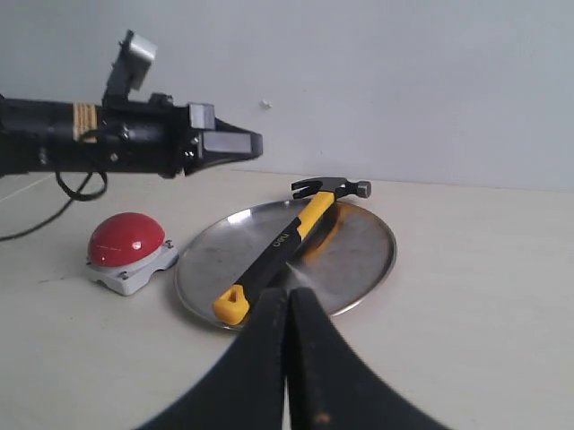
the spot at (x=412, y=246) depth from viewpoint - 525 mm
the spot at (x=169, y=365) depth from viewpoint - 421 mm
the spot at (x=304, y=135) depth from viewpoint - 731 mm
the spot at (x=229, y=187) depth from viewpoint - 769 mm
the spot at (x=172, y=114) depth from viewpoint - 383 mm
the spot at (x=74, y=32) depth from viewpoint - 866 mm
